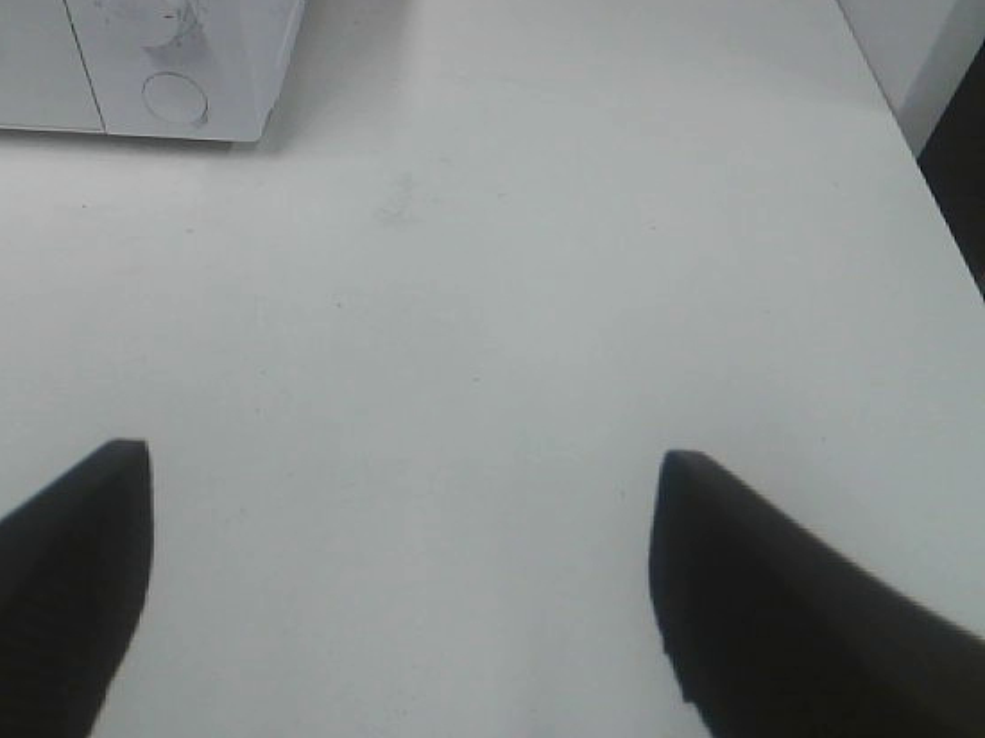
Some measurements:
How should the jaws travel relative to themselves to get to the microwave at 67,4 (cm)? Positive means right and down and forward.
(-17, -4, +38)
